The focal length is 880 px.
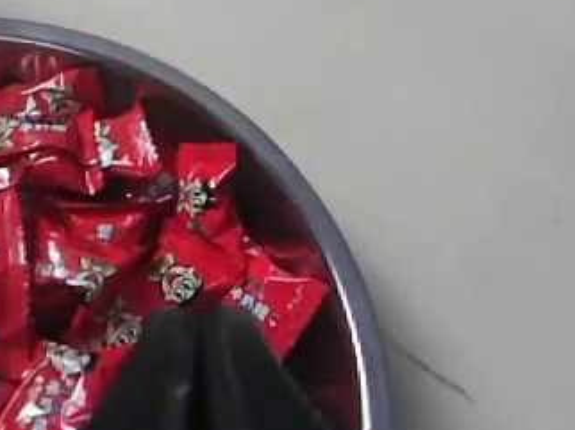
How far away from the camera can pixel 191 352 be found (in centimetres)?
10.1

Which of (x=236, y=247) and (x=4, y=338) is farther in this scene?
(x=236, y=247)

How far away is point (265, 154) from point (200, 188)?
2.2cm

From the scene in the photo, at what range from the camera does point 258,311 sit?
10.06 inches

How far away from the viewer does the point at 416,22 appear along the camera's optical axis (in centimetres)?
34.1

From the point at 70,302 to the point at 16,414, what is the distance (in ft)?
0.11

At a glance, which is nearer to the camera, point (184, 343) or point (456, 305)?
point (184, 343)

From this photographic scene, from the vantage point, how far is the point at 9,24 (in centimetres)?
26.8

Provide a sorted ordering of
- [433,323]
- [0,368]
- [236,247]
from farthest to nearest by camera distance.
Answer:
[433,323], [236,247], [0,368]

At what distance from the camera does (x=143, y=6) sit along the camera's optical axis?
0.32 m

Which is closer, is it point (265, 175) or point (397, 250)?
point (265, 175)

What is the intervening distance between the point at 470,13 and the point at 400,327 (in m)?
0.13

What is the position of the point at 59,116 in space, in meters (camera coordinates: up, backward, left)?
(0.030, -0.268, 0.071)

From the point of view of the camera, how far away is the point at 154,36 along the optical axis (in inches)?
12.52

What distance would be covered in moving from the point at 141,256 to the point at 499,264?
0.12 metres

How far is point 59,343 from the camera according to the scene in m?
0.25

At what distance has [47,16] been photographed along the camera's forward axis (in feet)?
1.03

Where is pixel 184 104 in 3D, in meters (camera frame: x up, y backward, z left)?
(0.034, -0.268, 0.032)

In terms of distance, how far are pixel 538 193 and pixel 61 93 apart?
0.17 m

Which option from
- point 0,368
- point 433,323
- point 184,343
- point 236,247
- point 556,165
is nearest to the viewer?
point 184,343

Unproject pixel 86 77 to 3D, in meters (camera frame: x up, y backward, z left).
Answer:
(0.042, -0.265, 0.062)

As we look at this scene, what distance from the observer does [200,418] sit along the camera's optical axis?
97 mm

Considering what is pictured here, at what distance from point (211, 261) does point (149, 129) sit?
48 millimetres
